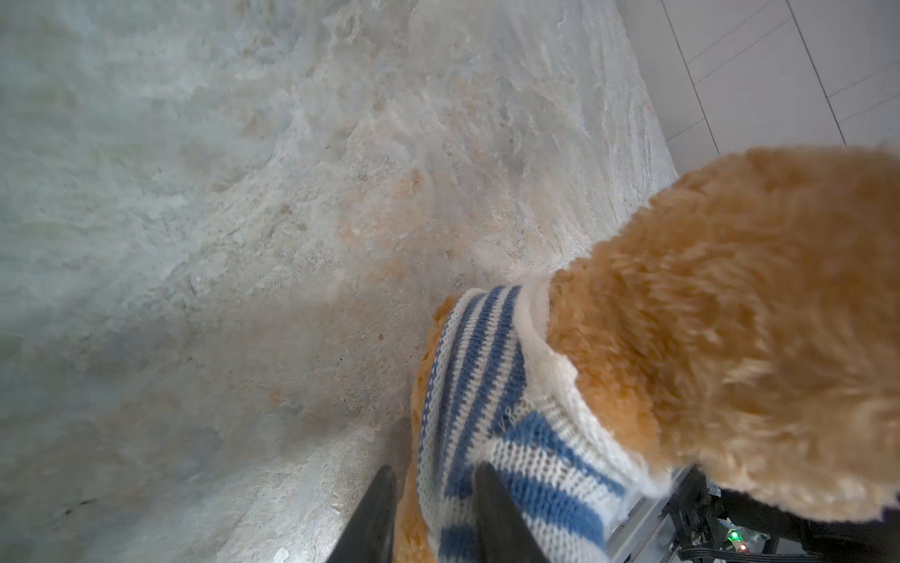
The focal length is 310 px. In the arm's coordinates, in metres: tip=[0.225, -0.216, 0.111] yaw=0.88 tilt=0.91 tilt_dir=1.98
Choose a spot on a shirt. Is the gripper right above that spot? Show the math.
Shirt: at (486, 390)
Spot straight below the gripper: (338, 448)
Offset right in the picture ≈ 0.019 m
Offset up in the picture ≈ 0.025 m
Picture right, in the arm's axes = (cos(yaw), sin(yaw)) = (cos(0.88), sin(0.88)) = (0.637, 0.771)
Picture up, in the arm's axes = (-sin(yaw), cos(yaw)) = (-0.771, 0.637)
Move = offset right × picture right + offset up × picture up = 0.019 × (0.637, 0.771) + 0.025 × (-0.771, 0.637) = (-0.007, 0.031) m
Target = tip + move = (0.225, -0.216) + (-0.007, 0.031) = (0.218, -0.185) m
Length of the move = √((-0.007)² + 0.031²) = 0.032 m
Lined up (within 0.02 m)? 0.032 ≥ 0.02, so no
